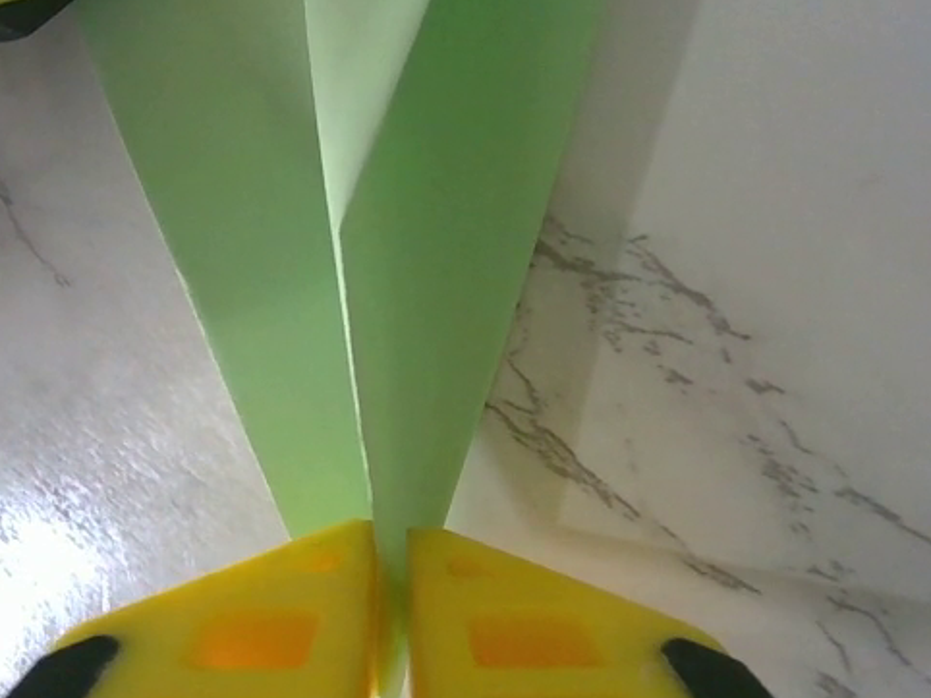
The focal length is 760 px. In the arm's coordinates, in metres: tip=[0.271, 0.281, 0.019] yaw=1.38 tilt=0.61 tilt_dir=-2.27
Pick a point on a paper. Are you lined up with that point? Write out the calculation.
Paper: at (410, 186)
Going straight down, the gripper lands at: (429, 533)
Gap right in the image ≈ 0.000 m
Gap up in the image ≈ 0.046 m
Image right, in the arm's axes = (cos(yaw), sin(yaw)) = (cos(1.38), sin(1.38)) = (0.190, 0.982)
Image up, in the arm's axes = (-sin(yaw), cos(yaw)) = (-0.982, 0.190)
Move = gap right · image right + gap up · image up = 0.000 · (0.190, 0.982) + 0.046 · (-0.982, 0.190) = (-0.045, 0.009) m
Target = tip + move = (0.271, 0.281) + (-0.045, 0.009) = (0.226, 0.290) m
Distance to move = √((-0.045)² + 0.009²) = 0.046 m
Lined up (within 0.02 m)? 0.046 ≥ 0.02, so no
